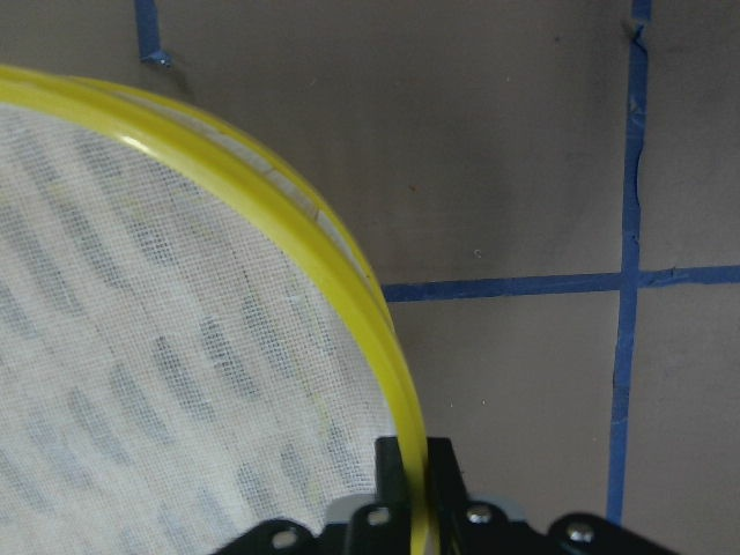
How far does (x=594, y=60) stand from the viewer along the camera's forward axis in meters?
0.271

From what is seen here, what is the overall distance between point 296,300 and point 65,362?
0.255 feet

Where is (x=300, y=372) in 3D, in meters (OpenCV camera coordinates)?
(-0.022, 0.029, 0.162)

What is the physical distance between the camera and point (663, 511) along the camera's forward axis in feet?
1.076

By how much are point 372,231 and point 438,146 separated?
0.181ft

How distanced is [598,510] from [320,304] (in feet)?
0.869

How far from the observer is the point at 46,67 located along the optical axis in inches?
10.07

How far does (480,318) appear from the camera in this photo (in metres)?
0.295

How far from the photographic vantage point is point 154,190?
0.484 feet

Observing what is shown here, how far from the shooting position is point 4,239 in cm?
15.4

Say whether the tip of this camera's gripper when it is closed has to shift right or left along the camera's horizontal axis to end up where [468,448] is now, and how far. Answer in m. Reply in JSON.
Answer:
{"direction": "right", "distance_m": 0.044}

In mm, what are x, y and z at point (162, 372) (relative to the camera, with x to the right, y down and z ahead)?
(-65, 29, 166)

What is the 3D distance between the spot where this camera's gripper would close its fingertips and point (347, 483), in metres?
0.023

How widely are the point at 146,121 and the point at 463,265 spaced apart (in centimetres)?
20.3

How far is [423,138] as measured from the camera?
0.899 feet

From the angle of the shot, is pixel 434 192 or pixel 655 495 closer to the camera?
pixel 434 192

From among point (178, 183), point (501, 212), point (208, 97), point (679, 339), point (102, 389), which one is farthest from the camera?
point (679, 339)

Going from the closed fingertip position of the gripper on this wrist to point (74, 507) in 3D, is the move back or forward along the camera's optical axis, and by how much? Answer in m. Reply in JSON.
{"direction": "forward", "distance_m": 0.023}

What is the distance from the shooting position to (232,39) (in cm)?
25.9

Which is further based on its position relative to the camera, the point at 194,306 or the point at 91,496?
the point at 91,496

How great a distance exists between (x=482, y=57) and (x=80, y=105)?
0.210 m

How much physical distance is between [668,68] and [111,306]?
0.923 ft

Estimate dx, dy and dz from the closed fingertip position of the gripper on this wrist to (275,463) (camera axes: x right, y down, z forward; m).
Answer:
(-0.043, 0.002, 0.011)

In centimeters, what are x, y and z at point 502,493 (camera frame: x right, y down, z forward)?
(7.7, 12.8, 31.8)

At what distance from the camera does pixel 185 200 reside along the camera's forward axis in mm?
148

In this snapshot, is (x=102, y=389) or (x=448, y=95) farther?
(x=448, y=95)

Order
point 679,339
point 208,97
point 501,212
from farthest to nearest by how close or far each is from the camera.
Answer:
point 679,339 → point 501,212 → point 208,97
